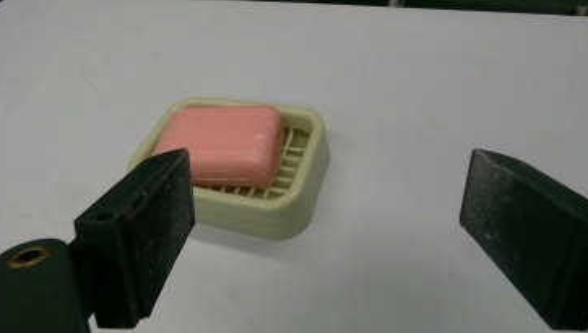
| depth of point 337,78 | 0.309 m |
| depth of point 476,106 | 0.264 m |
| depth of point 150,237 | 0.073 m |
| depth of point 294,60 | 0.335 m |
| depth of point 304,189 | 0.207 m |
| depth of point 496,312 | 0.176 m |
